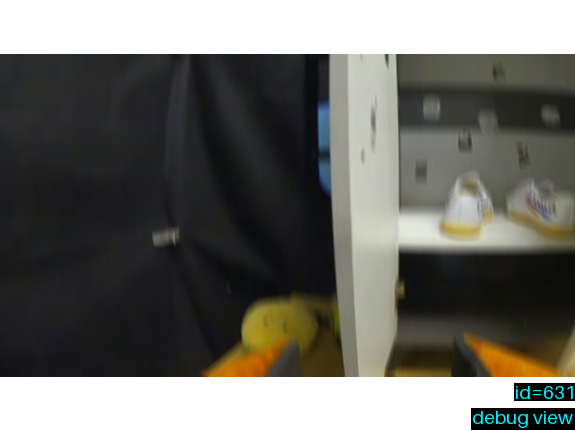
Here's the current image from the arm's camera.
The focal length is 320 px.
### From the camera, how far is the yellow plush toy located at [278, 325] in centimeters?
60.7 centimeters.

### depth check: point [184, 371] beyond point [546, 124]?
Yep.

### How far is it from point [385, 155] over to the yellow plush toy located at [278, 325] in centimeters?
45.6 centimeters.

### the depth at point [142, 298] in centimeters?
86.0 centimeters.

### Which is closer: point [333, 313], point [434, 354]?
Point [434, 354].

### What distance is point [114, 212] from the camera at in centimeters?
80.0 centimeters.

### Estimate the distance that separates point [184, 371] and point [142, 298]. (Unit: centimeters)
34.4 centimeters.

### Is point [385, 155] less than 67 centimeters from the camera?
Yep.

